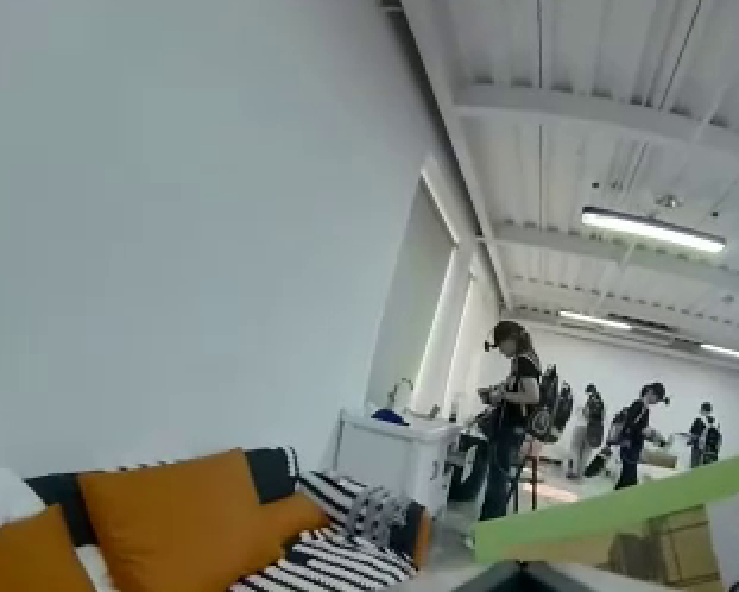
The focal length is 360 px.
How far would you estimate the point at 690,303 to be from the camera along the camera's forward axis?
379.8 centimetres

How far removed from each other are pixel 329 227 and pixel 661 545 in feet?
5.864

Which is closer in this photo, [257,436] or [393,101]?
[257,436]

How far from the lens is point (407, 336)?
3336mm

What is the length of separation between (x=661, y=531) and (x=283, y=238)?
1.560 m

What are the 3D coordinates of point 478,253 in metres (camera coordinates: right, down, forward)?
(1.402, -0.609, 4.736)

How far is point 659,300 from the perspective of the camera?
4154mm

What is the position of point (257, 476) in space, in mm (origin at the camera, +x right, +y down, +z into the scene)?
(-452, 634, 1287)

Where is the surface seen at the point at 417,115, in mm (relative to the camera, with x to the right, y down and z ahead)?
(253, -1228, 2462)

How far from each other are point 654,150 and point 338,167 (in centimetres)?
221.4

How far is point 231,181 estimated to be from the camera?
130.5 centimetres

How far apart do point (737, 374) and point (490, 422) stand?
4.796m

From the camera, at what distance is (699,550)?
0.109m

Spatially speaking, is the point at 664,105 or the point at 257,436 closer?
the point at 257,436

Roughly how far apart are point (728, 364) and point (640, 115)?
4592 mm

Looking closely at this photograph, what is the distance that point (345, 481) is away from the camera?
1.459 m

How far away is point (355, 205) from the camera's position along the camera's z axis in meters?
1.994

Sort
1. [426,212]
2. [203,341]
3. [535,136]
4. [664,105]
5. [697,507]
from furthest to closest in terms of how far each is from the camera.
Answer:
[426,212], [535,136], [664,105], [203,341], [697,507]

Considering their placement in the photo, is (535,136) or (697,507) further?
(535,136)

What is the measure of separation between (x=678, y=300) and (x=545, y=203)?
8.949ft

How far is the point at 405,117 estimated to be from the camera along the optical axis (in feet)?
7.594

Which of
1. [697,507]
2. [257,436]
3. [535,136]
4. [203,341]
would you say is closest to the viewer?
[697,507]

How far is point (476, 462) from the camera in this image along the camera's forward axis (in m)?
2.765
